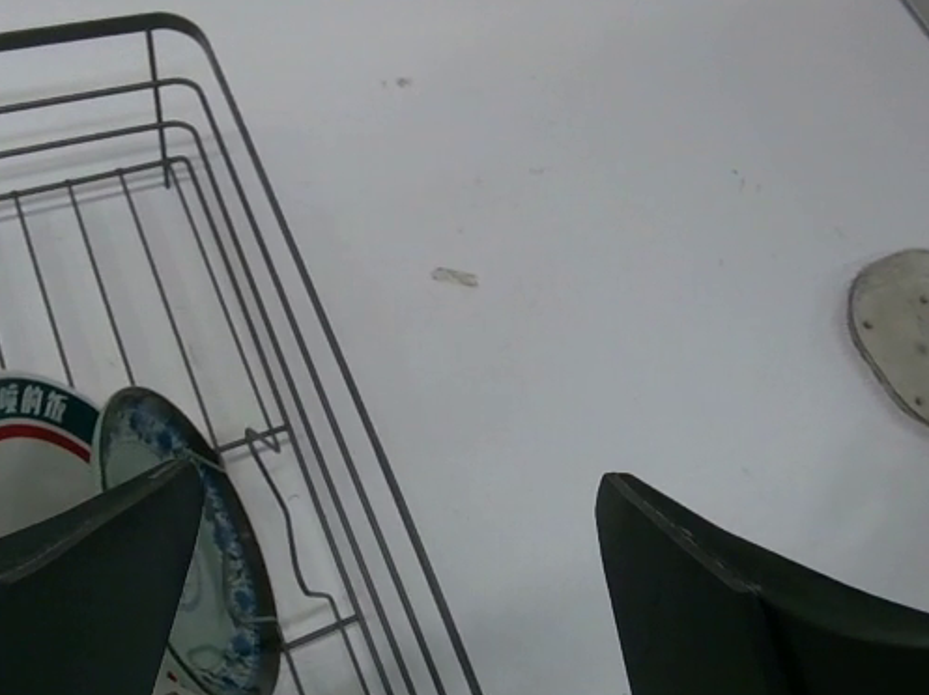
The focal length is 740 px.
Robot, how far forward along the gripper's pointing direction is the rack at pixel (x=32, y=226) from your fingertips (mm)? 280 millimetres.
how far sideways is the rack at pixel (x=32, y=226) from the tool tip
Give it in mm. Left: 235 millimetres.
